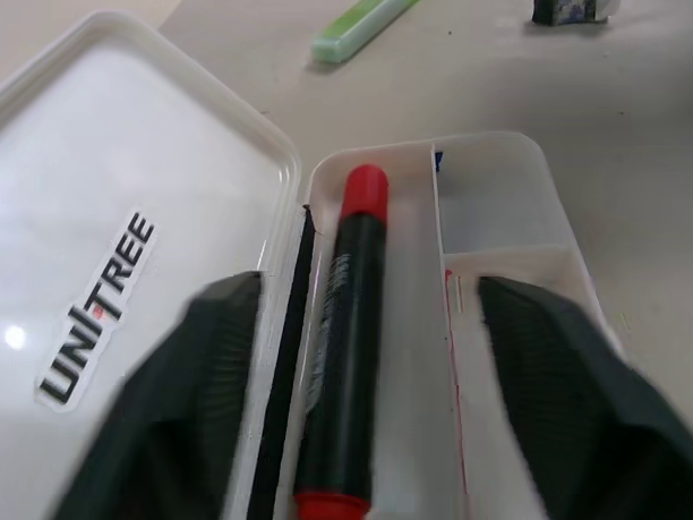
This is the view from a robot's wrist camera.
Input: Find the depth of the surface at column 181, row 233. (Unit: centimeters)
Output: 12.4 cm.
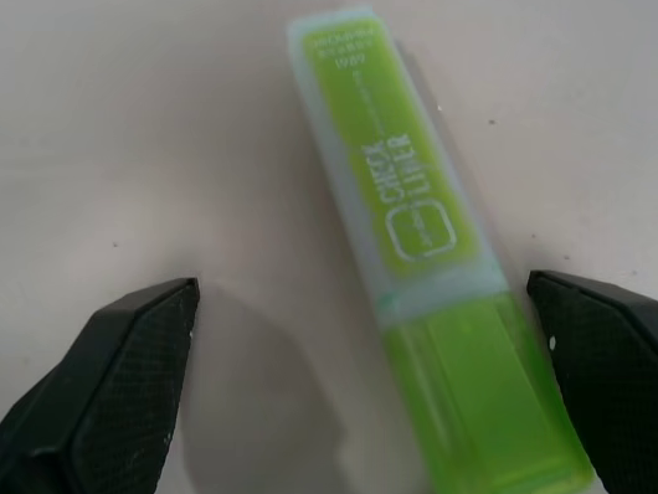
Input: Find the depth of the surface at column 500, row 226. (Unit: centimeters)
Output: 11.1 cm.
